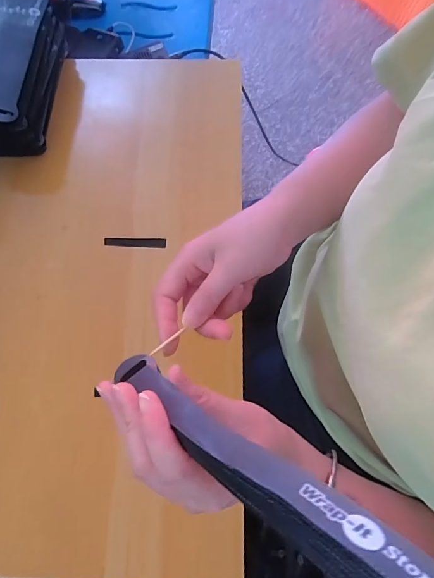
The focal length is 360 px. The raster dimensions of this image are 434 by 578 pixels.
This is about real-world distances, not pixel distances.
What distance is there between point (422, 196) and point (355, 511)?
0.533 feet

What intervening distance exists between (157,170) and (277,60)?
3.318ft

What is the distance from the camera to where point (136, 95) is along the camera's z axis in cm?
44.1

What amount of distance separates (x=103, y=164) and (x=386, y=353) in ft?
1.355

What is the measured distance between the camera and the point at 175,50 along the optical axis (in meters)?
0.576

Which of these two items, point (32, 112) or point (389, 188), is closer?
point (389, 188)

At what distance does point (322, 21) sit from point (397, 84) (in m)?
1.404

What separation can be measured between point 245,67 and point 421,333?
3.947 ft

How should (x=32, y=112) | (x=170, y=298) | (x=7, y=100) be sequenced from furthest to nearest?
(x=32, y=112) → (x=7, y=100) → (x=170, y=298)

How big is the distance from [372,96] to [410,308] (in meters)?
1.308

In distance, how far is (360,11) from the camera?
4.674 ft

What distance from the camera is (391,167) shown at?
8.48 inches

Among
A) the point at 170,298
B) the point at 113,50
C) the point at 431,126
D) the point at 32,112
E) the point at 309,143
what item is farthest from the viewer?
the point at 309,143

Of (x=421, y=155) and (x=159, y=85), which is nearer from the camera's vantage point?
(x=421, y=155)

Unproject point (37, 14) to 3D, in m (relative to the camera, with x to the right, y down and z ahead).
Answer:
(-0.227, -0.347, 0.416)

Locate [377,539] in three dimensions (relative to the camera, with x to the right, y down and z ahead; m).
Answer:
(0.053, 0.083, 0.129)

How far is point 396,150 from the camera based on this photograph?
216 mm

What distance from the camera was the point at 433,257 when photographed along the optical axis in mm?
201

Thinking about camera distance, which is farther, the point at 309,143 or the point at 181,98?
the point at 309,143

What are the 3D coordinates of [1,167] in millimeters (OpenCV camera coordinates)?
(-283, -160, 448)

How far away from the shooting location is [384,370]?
207 millimetres

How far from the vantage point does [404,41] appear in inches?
11.32

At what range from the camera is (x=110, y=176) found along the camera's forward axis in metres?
0.479
